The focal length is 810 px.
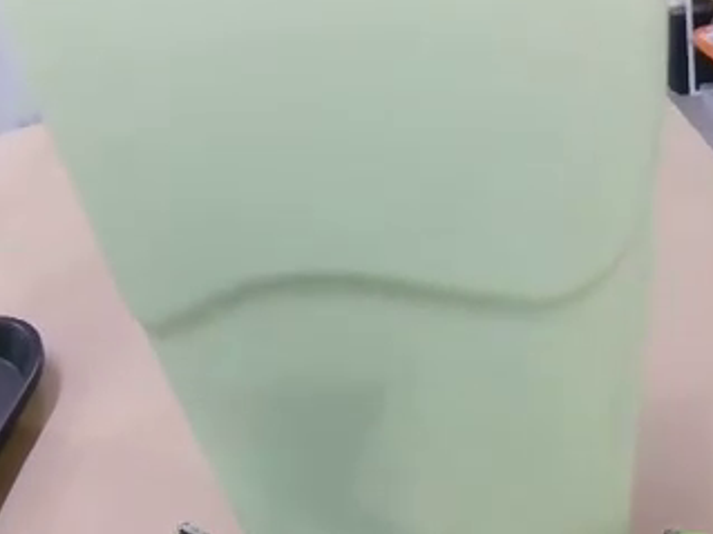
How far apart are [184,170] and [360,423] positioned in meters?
0.033

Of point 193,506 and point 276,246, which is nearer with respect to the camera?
point 276,246

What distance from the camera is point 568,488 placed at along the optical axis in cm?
10.0

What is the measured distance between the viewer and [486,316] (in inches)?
3.18

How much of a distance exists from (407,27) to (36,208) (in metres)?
0.477

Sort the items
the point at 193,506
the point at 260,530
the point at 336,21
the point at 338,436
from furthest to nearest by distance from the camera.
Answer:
the point at 193,506
the point at 260,530
the point at 338,436
the point at 336,21

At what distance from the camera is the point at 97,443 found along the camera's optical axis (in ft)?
0.845

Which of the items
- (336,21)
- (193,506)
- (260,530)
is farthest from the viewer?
(193,506)

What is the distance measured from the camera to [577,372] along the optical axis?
90 mm

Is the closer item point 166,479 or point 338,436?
point 338,436

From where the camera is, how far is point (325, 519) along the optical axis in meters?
0.097

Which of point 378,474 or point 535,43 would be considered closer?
point 535,43

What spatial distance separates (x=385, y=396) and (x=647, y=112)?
41 mm

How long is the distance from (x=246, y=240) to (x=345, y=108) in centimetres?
1.6

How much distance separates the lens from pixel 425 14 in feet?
0.208

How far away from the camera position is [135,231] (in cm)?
8.1

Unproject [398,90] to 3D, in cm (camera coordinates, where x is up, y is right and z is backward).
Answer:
(1.5, 0.3, -6.7)

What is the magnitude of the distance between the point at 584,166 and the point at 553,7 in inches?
0.67

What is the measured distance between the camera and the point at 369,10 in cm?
6.3

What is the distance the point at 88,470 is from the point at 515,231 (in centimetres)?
20.9

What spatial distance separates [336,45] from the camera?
0.212ft

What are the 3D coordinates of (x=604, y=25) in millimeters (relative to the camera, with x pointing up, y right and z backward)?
(22, 22, -69)

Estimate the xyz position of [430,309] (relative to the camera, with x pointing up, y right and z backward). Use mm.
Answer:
(-4, 7, -79)
